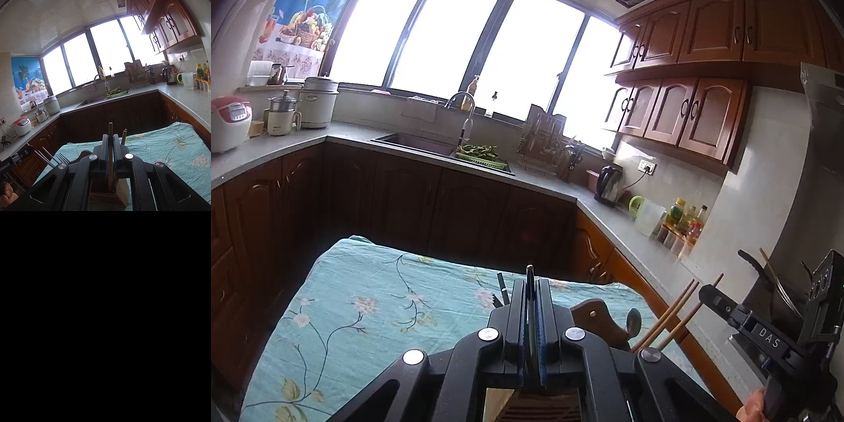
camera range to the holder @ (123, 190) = 0.5 ft
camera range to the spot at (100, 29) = 5.2 ft
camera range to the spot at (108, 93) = 4.6 ft
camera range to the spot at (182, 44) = 2.2 ft
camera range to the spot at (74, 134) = 4.9 ft
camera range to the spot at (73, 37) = 5.5 ft
